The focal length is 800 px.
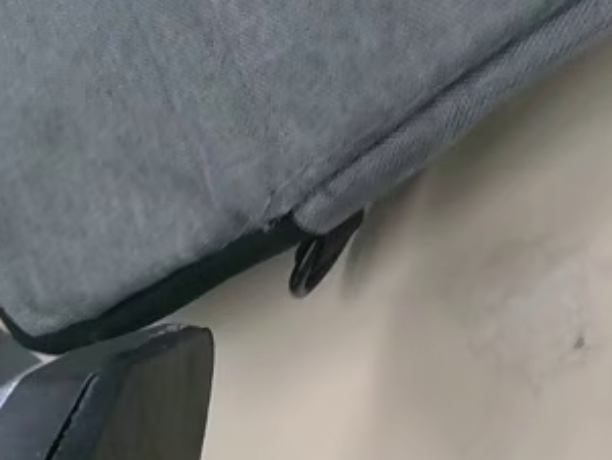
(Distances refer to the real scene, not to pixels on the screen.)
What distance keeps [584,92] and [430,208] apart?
34 millimetres

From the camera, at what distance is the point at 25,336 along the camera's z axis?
0.502 feet

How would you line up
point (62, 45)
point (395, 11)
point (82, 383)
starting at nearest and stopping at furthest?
point (82, 383) → point (395, 11) → point (62, 45)

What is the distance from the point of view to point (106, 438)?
0.067m

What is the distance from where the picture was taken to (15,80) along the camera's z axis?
0.152m

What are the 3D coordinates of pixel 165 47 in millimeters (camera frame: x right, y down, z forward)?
(-21, -28, 127)

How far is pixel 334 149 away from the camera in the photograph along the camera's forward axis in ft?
0.354

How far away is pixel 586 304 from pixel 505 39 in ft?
0.152

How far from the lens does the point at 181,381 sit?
91 millimetres

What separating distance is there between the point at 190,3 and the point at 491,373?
0.245 ft

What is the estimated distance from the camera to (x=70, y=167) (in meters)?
0.144

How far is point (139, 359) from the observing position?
78 millimetres

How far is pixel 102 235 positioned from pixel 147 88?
0.087 ft

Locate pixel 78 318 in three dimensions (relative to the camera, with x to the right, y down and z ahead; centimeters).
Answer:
(-4.0, 1.6, 14.5)

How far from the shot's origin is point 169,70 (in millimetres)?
127

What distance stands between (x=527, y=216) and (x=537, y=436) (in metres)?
0.035

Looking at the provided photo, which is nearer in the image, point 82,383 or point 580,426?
point 82,383

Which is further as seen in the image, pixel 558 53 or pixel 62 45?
pixel 62 45

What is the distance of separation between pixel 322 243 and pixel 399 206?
0.016 metres

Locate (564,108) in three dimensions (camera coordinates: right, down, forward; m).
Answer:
(0.040, -0.019, 0.123)

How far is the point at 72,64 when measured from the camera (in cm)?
14.2

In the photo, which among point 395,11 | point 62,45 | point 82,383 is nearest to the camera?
point 82,383

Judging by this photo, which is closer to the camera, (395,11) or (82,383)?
(82,383)
